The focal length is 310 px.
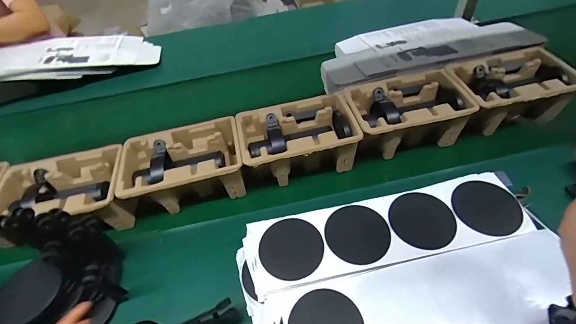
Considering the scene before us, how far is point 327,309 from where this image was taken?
403 mm

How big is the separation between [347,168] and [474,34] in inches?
18.38

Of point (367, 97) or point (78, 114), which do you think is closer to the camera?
point (367, 97)

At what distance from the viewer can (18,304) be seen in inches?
18.22

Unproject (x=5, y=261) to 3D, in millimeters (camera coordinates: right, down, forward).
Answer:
(-605, 213, 659)

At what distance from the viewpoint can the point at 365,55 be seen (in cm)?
74.8

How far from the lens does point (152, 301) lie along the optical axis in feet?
1.67

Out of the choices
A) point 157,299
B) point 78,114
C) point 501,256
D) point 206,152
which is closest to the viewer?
point 501,256

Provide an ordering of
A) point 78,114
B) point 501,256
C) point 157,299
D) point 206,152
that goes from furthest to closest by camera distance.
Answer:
point 78,114 → point 206,152 → point 157,299 → point 501,256

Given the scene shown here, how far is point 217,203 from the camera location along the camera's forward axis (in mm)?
645

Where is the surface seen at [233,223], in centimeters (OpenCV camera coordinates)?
(-10.2, 11.5, 57.9)

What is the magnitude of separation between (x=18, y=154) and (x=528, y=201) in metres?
1.44

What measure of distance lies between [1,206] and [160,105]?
0.58m

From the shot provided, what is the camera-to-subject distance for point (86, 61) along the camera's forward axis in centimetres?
94.2

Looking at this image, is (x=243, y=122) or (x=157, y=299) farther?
(x=243, y=122)

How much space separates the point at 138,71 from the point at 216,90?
248mm

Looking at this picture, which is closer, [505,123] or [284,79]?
[505,123]

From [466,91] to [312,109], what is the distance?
0.30 meters

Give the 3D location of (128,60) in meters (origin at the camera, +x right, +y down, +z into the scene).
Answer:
(-0.499, -0.317, 0.962)

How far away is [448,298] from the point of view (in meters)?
0.41

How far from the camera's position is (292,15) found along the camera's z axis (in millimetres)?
1269

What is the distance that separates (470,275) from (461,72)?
437 mm

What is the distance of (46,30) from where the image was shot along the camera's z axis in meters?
1.13
